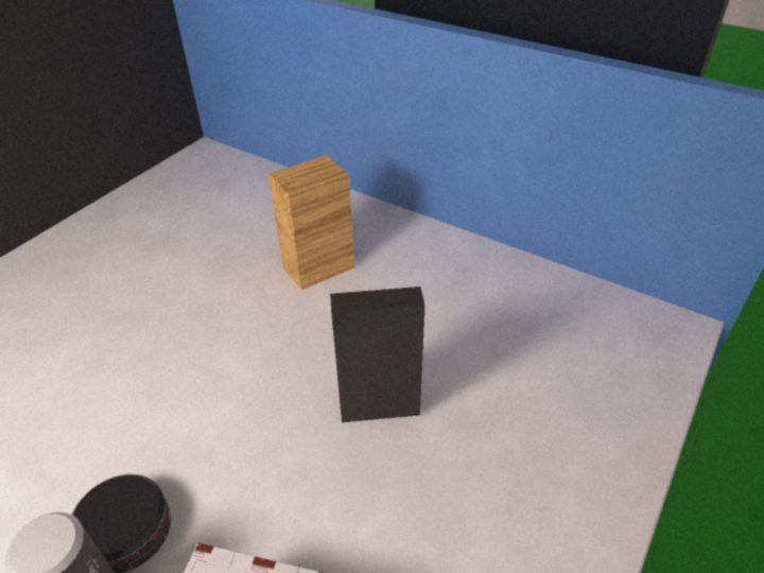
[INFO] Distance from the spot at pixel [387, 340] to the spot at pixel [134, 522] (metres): 0.28
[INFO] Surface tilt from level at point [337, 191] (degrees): 90
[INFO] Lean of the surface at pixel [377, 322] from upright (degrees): 0
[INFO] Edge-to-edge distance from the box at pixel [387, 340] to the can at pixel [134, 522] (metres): 0.19
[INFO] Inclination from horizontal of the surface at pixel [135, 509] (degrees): 0
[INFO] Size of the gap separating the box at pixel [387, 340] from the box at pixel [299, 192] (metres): 0.20
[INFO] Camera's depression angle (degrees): 42
